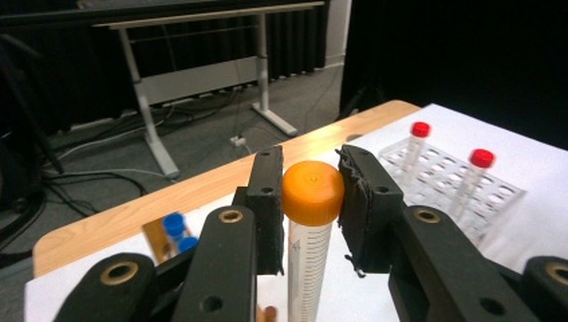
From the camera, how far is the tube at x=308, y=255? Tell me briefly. Depth: 101 mm.
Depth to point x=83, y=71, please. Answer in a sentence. The camera is 1740 mm from point x=83, y=71.
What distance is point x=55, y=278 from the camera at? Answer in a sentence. That's 320 mm.
